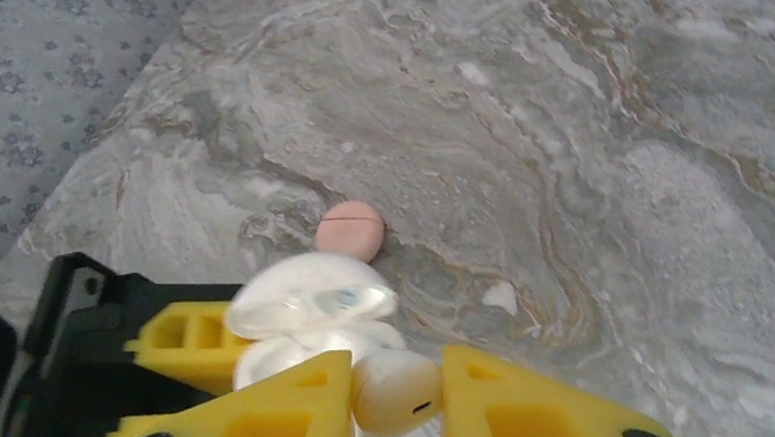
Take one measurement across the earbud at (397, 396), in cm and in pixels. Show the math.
Actual size ≈ 1.4 cm
Edges: (397, 349), (397, 436)
Size in pixels = 436 - 349 = 87 px
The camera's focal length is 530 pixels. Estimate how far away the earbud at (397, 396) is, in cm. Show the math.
Depth = focal length × actual size / size in pixels = 530 × 1.4 / 87 = 8.5 cm
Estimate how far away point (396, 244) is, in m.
0.361
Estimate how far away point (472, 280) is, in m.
0.324
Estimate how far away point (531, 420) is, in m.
0.072
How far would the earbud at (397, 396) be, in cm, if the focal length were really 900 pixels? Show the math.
Depth = focal length × actual size / size in pixels = 900 × 1.4 / 87 = 14.5 cm
